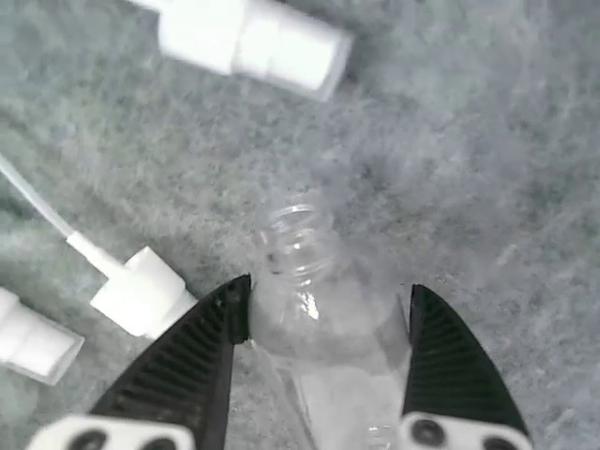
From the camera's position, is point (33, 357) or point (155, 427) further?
point (33, 357)

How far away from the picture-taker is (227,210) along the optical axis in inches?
5.35

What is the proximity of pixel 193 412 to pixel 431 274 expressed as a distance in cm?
9.3

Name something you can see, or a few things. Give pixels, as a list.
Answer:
- clear bottle (303, 249)

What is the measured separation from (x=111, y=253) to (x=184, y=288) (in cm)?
2.6

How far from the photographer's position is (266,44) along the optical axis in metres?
0.104

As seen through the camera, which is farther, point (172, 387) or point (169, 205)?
point (169, 205)

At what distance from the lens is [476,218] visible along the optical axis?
140mm

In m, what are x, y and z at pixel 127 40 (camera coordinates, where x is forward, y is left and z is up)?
(0.117, 0.050, 0.051)

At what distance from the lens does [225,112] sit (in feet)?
0.410

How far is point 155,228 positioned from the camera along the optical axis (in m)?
0.137

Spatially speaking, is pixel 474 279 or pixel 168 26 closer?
pixel 168 26

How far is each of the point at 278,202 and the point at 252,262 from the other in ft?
0.075

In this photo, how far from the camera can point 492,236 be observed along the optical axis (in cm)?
14.3

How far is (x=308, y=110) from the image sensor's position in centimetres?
12.6

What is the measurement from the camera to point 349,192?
5.33 inches

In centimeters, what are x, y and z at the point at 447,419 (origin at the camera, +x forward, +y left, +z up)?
(8.0, -2.6, -3.7)

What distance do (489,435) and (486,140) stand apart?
0.285 ft
